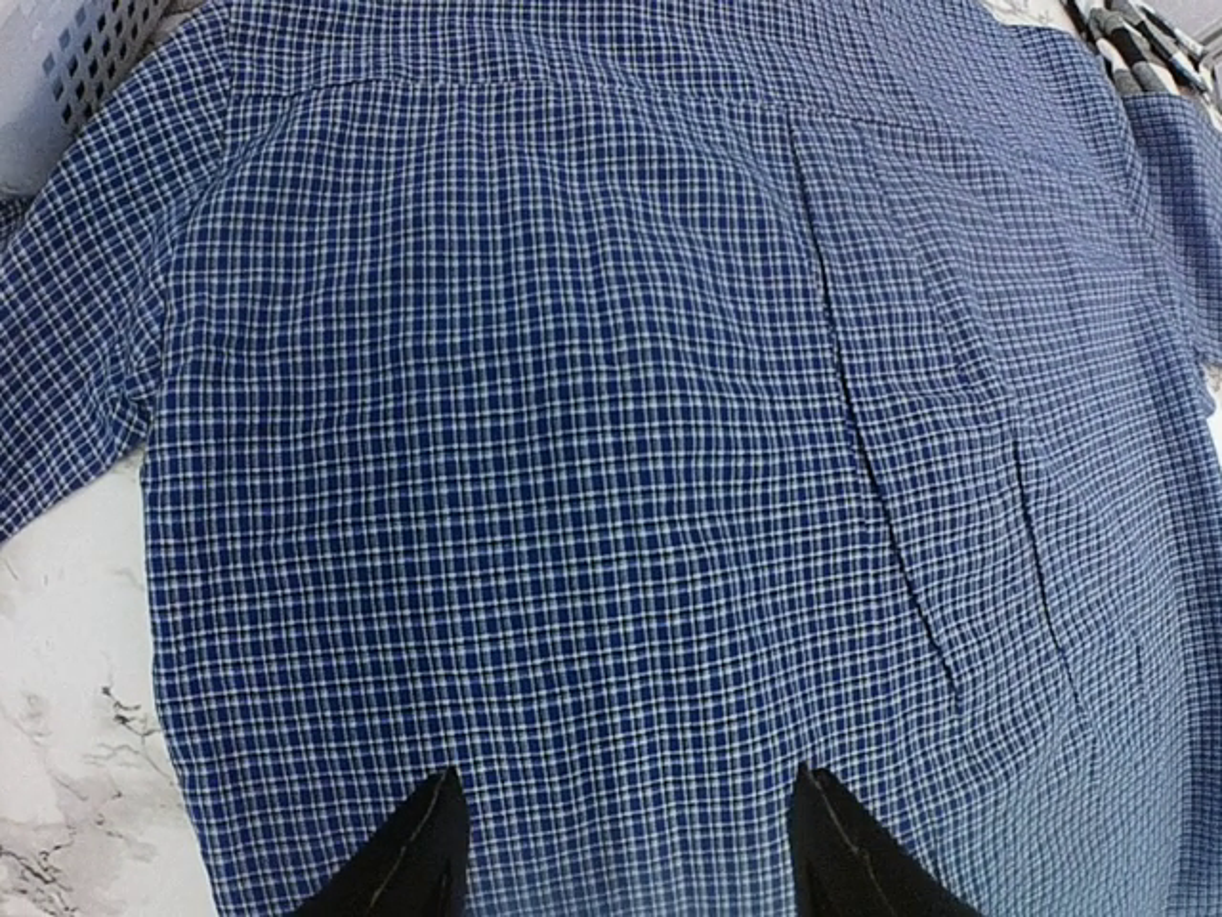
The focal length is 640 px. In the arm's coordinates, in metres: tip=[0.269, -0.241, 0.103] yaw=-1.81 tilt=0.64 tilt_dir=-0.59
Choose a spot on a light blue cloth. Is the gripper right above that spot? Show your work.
Light blue cloth: pixel (663, 402)
Spot straight below the gripper: (552, 702)
Gap right in the image: about 0.034 m
Gap up in the image: about 0.092 m
Image right, in the arm's axes = (cos(yaw), sin(yaw)) = (cos(-1.81), sin(-1.81)) = (-0.237, -0.972)
Image up, in the arm's axes = (-sin(yaw), cos(yaw)) = (0.972, -0.237)
Move = gap right * image right + gap up * image up = 0.034 * (-0.237, -0.972) + 0.092 * (0.972, -0.237) = (0.081, -0.055) m
Goal = tip + move = (0.269, -0.241) + (0.081, -0.055) = (0.350, -0.296) m
Length of the move = sqrt(0.081^2 + (-0.055)^2) = 0.098 m
Lined up (within 0.02 m)? 0.098 >= 0.02, so no
